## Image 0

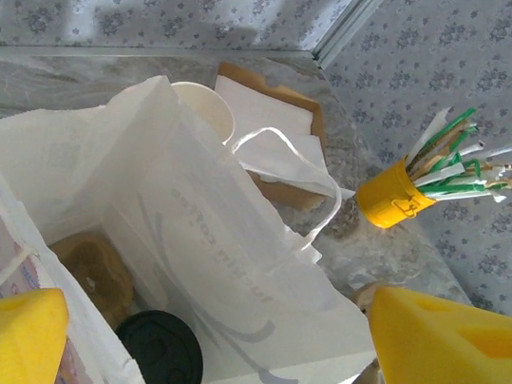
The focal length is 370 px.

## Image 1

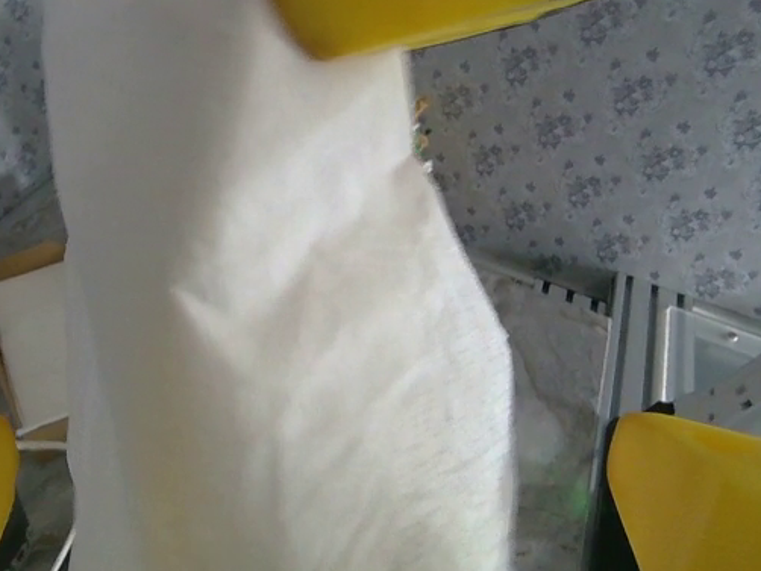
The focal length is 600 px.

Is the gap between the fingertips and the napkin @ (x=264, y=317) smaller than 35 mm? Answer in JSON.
{"value": true}

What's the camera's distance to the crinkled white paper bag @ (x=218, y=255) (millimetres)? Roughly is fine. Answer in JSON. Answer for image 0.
{"value_mm": 282}

